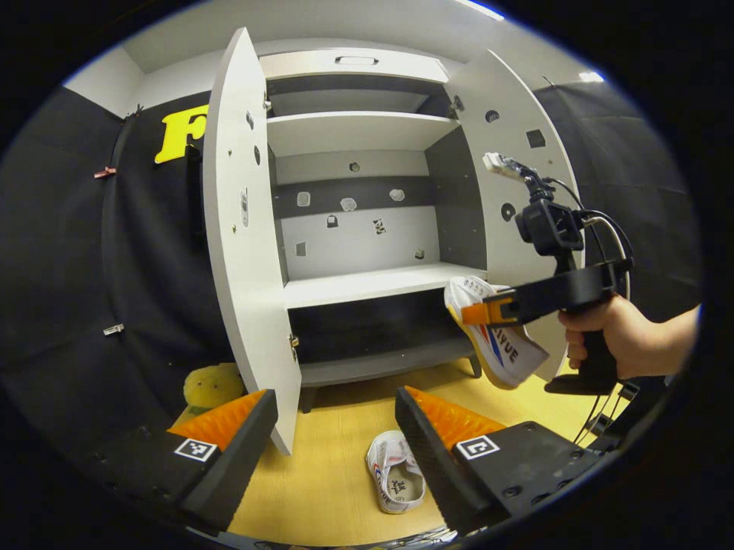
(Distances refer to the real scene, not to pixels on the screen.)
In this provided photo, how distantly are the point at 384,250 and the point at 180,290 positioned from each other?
0.714 m

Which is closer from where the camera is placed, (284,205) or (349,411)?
(349,411)

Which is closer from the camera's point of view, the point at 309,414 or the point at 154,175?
the point at 309,414

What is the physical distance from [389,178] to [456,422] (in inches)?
29.83

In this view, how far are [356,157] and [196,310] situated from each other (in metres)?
0.794

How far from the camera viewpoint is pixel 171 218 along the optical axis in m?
0.624

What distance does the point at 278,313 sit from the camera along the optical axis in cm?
35.8

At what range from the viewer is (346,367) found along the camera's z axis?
48.8 centimetres

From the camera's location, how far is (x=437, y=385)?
55.5 cm

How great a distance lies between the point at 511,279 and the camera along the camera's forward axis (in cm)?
43.2

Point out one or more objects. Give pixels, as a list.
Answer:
- pale wall [109,76]
- floor [335,466]

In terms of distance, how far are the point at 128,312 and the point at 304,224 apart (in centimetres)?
74.8

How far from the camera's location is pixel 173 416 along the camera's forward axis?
0.576m

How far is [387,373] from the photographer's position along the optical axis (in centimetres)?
46.7

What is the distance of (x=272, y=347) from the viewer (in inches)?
11.16

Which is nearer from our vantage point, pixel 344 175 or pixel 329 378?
pixel 329 378

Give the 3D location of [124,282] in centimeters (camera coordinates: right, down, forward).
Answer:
(-84.5, 2.6, 53.7)

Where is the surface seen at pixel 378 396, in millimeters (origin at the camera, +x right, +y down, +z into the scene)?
(38, 337, 534)
